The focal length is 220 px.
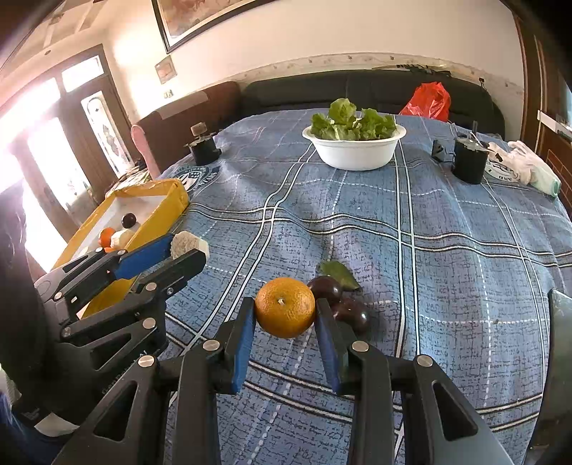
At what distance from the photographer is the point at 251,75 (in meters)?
1.422

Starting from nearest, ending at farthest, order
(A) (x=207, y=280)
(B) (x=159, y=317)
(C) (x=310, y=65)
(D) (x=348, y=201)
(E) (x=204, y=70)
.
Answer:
(B) (x=159, y=317), (A) (x=207, y=280), (D) (x=348, y=201), (C) (x=310, y=65), (E) (x=204, y=70)

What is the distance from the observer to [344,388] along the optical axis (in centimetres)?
6.4

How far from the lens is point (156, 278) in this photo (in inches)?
4.52

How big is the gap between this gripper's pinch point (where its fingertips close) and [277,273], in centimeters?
7.0

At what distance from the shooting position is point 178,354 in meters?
0.151

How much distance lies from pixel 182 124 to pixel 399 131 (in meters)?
1.423

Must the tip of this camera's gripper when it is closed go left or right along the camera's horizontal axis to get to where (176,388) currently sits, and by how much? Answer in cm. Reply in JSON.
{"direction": "left", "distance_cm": 4.1}

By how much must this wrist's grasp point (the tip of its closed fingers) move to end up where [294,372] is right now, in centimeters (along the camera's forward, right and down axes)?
(0.4, 0.7, 5.0)

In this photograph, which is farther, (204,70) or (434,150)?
(204,70)

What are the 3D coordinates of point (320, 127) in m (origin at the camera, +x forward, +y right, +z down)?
(0.286, 0.056, -0.175)

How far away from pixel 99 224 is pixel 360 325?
0.493 m

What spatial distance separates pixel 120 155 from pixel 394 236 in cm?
350.1

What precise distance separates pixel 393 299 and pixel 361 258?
4.9 centimetres

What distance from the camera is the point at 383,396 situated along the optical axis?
0.050 metres

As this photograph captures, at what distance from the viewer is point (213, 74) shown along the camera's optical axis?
1512 mm

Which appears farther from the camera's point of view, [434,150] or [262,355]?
[434,150]

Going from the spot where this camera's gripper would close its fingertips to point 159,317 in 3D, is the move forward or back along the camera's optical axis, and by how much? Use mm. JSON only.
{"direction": "back", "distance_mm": 31}

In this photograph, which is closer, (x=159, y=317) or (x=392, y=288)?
(x=159, y=317)

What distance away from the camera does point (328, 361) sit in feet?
0.261

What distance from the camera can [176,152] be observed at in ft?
4.078

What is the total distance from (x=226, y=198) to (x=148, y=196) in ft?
0.590

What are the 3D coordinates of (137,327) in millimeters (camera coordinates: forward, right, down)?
(84, -70, 39)

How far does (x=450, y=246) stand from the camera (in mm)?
163

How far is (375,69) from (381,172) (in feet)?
4.450

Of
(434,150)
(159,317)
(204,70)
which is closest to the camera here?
(159,317)

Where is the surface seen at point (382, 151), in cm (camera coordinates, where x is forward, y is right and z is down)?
(24.1, 12.8, -12.2)
